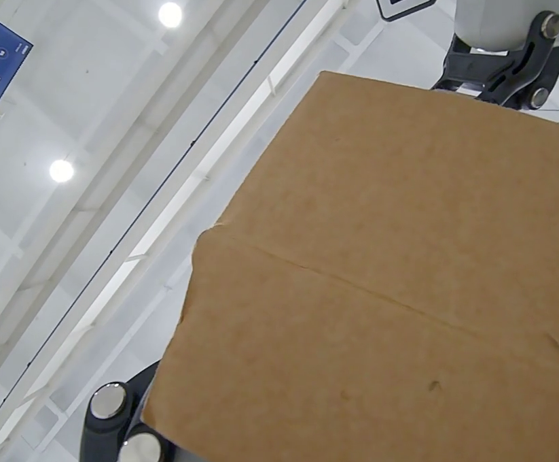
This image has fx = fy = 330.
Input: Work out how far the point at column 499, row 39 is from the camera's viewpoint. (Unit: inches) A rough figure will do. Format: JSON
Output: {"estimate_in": 5}
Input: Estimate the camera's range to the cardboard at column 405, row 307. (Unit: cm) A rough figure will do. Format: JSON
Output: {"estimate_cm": 6}
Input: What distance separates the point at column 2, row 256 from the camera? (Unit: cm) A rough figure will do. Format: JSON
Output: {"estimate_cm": 360}
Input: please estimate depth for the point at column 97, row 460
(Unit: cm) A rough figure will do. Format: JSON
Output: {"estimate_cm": 7}
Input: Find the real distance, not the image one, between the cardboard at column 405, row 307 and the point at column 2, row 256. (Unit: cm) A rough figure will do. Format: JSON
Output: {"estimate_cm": 480}
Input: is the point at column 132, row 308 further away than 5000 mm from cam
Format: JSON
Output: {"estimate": false}
